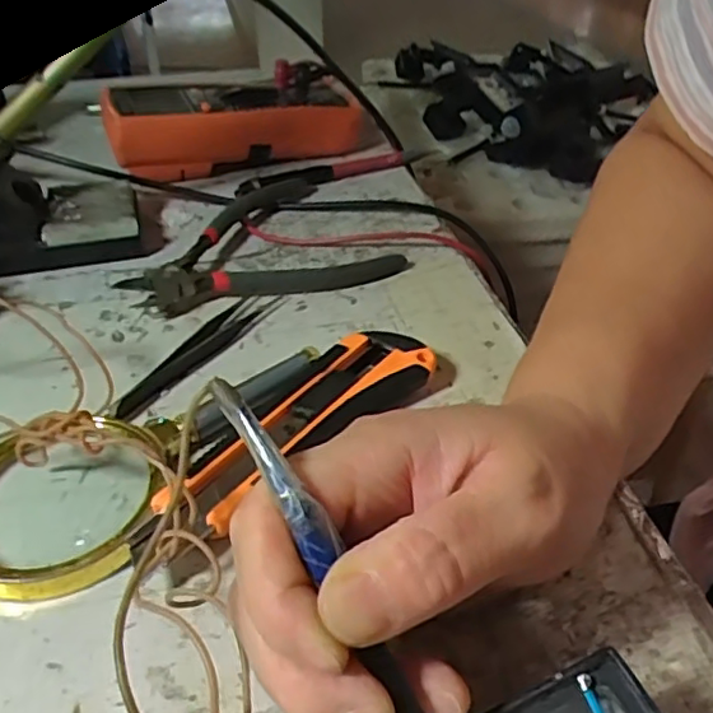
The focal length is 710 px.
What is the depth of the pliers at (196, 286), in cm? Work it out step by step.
Opposite edges: (146, 301), (407, 260)
Physical size across the view ≈ 15.4 cm
Size in pixels = √((407 - 146)² + (301 - 260)²) = 264 px
Depth = focal length · physical size / size in pixels = 710 · 15.4 / 264 = 41.4 cm
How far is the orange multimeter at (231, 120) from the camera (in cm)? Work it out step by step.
Opposite edges: (108, 141), (354, 102)
Physical size across the view ≈ 18.8 cm
Size in pixels = √((354 - 108)² + (141 - 102)²) = 249 px
Depth = focal length · physical size / size in pixels = 710 · 18.8 / 249 = 53.6 cm
